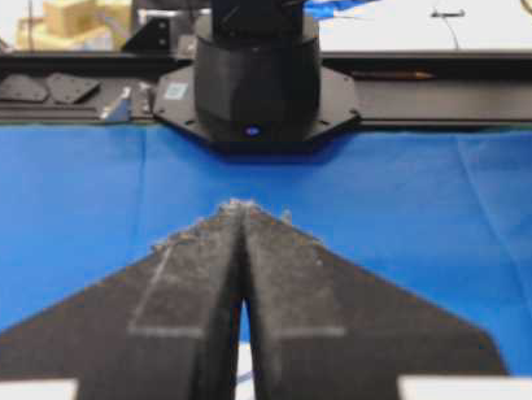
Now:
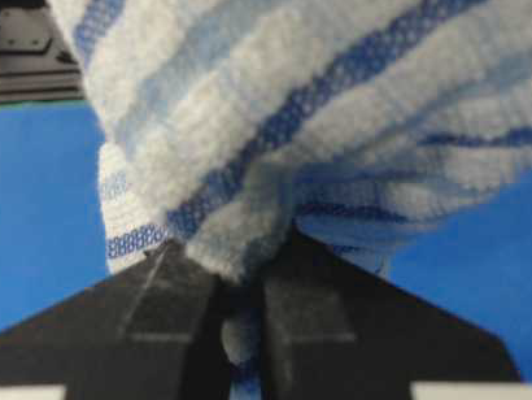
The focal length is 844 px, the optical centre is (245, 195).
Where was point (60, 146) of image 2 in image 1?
[54, 152]
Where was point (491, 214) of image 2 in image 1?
[344, 200]
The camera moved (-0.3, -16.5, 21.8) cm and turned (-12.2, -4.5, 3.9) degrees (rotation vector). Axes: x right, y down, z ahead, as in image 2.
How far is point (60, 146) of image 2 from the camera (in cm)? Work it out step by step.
In image 1: (54, 152)
Lens distortion: small
Corrected for the turn = (54, 152) rotated by (12.2, 4.5, -3.9) degrees = (109, -20)
Parallax in y = -20 − 146 = -166 px
Pixels from centre = -20 − 195 = -215 px
Depth = (focal length × move down − pixels from centre × move ahead) ÷ parallax = (844 × (-16.5) − (-215) × 21.8) ÷ (-166) = (-13926 − (-4687)) ÷ (-166) = -9239 ÷ (-166) = 55.7 cm
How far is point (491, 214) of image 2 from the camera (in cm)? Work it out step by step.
In image 1: (344, 200)
Lens distortion: small
Corrected for the turn = (344, 200) rotated by (12.2, 4.5, -3.9) degrees = (409, 7)
Parallax in y = 7 − 214 = -207 px
Pixels from centre = 7 − 195 = -188 px
Depth = (focal length × move down − pixels from centre × move ahead) ÷ parallax = (844 × (-16.5) − (-188) × 21.8) ÷ (-207) = (-13926 − (-4098.4)) ÷ (-207) = -9827.6 ÷ (-207) = 47.5 cm
